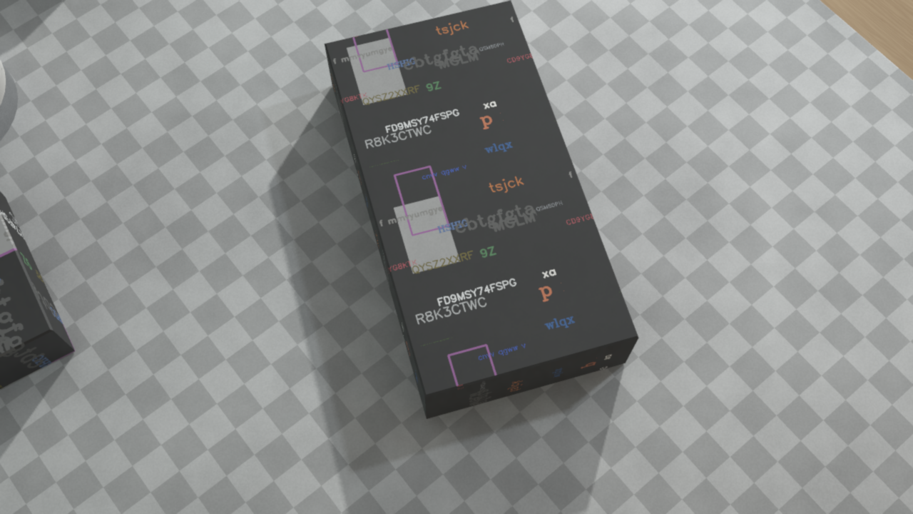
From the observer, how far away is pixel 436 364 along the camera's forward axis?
15.87 inches

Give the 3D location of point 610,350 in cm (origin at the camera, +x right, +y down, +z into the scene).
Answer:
(6.3, 3.8, 41.4)

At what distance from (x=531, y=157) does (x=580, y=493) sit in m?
0.144

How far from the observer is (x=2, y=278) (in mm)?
424

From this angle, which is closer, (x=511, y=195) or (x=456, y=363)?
(x=456, y=363)

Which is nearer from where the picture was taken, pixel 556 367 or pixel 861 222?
pixel 556 367

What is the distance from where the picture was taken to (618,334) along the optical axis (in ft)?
1.341

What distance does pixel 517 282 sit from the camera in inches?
16.43

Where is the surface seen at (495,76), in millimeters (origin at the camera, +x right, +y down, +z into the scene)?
(18, -82, 457)

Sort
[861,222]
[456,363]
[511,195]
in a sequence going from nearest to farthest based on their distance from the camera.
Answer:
[456,363]
[511,195]
[861,222]

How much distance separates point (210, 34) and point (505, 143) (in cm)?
17.0

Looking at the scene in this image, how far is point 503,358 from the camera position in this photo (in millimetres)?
404

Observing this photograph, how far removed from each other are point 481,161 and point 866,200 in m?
0.184

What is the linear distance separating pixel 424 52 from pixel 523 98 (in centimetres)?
5.1

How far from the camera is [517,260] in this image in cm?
42.1

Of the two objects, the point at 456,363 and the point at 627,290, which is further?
the point at 627,290

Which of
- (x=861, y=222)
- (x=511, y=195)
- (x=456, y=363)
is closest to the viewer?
(x=456, y=363)

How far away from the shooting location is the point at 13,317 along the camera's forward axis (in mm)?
417

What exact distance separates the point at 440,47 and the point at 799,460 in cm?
23.9

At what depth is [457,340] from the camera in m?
0.407

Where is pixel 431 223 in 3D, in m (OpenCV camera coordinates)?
(-0.010, -0.014, 0.428)

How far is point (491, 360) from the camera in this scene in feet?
1.325

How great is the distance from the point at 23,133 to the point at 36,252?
0.209 feet
